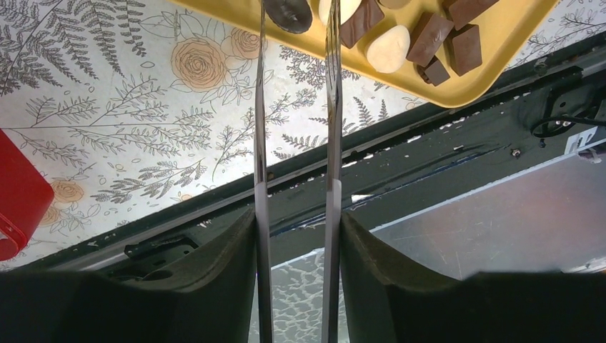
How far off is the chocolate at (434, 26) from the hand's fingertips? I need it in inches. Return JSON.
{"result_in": 7.0}

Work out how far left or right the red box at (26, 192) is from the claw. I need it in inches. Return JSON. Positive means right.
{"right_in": -8.6}

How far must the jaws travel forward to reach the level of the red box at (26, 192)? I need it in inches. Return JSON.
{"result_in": 2.4}

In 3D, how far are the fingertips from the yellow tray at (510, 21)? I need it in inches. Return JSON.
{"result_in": 9.6}

